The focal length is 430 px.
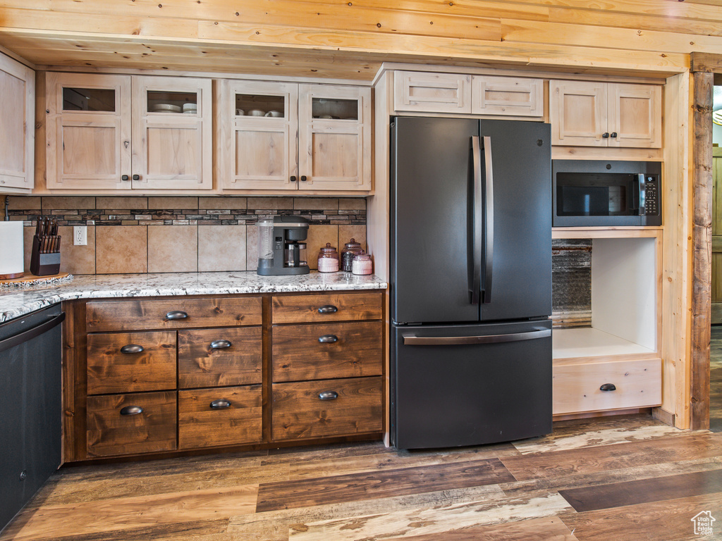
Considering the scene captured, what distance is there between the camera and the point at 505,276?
2.18 meters

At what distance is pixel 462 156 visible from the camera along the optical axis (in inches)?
83.4

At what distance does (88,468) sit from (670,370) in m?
3.12

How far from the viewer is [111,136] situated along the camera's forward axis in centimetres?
230

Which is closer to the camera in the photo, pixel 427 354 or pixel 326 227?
pixel 427 354

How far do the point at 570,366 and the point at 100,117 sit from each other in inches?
114

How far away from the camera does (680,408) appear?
95.9 inches

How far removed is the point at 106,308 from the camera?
1.99 m

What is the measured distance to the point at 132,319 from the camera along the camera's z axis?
6.58 feet

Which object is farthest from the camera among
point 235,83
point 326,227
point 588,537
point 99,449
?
point 326,227

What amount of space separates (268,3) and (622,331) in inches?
109

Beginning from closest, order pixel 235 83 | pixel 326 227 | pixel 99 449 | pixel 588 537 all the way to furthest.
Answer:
pixel 588 537, pixel 99 449, pixel 235 83, pixel 326 227

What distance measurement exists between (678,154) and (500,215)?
1157 mm

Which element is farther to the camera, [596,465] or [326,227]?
[326,227]

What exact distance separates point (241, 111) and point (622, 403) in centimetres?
272

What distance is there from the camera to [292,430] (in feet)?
7.09

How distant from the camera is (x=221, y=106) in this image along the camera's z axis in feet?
7.75

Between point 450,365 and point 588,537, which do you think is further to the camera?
point 450,365

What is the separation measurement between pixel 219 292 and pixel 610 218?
2136 millimetres

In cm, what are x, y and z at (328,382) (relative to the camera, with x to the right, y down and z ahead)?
(-16, 56, 218)

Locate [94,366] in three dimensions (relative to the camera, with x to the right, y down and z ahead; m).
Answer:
(-1.22, 0.44, 1.99)

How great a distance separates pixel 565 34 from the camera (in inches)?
87.5

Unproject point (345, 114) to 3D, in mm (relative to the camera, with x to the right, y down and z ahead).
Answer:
(-91, -895, 2480)
